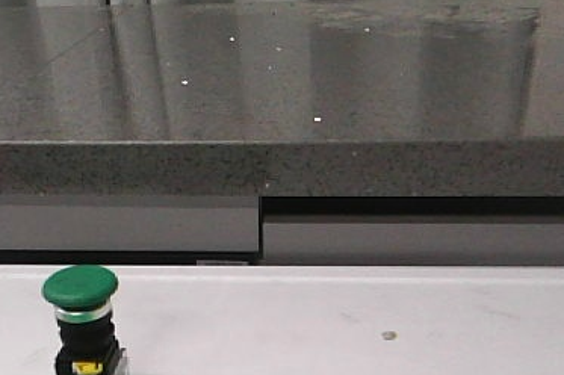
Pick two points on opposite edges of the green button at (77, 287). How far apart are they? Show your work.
Actual span: about 3.6 cm
Edge pixels: (43, 287), (115, 287)
Span in the image = 115 - 43 = 72 px
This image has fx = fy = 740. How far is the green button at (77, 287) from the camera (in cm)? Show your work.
Distance = focal length * actual span / span in the image = 740 * 3.6 / 72 = 37.0 cm
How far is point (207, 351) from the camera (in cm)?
45.9
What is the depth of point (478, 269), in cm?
53.5
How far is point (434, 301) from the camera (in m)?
0.499
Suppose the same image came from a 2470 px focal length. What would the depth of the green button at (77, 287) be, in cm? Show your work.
Distance = focal length * actual span / span in the image = 2470 * 3.6 / 72 = 123.5 cm
